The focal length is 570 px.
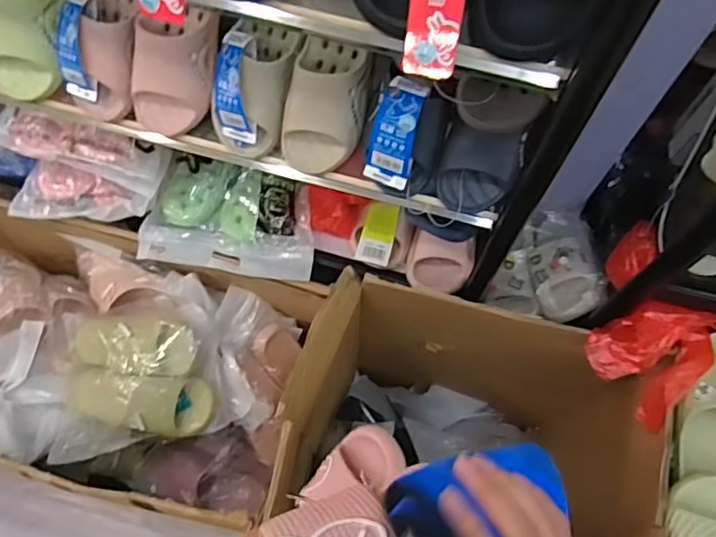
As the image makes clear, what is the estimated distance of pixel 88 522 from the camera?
155.2 cm

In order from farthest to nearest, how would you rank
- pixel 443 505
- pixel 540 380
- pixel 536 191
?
pixel 540 380 > pixel 536 191 > pixel 443 505

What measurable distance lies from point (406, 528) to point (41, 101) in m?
0.827

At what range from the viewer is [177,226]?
1.016m

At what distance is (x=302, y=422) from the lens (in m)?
0.807

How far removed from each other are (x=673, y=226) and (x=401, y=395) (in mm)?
824

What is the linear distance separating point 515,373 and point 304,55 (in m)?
0.673

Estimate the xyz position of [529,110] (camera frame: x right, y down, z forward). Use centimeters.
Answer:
(19.6, -17.9, 66.3)

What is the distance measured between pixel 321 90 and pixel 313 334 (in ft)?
1.063

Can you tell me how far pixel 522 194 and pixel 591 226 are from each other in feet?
1.487

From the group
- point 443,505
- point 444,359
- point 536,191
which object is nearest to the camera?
point 443,505

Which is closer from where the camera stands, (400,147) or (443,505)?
(443,505)

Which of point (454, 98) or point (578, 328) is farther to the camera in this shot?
point (578, 328)

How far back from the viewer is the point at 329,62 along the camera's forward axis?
76.2 cm

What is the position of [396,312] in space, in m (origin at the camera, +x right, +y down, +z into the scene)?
(0.077, 0.091, 1.142)

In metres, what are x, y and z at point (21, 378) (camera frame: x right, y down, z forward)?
(-0.598, 0.197, 1.005)

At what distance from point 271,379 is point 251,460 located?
196mm

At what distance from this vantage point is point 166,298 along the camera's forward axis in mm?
1069

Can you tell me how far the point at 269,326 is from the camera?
43.93 inches

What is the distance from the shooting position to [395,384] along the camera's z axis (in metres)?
1.365

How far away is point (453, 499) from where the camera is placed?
12.43 inches

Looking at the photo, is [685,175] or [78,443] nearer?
[685,175]

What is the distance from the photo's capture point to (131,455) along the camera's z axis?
1158 millimetres
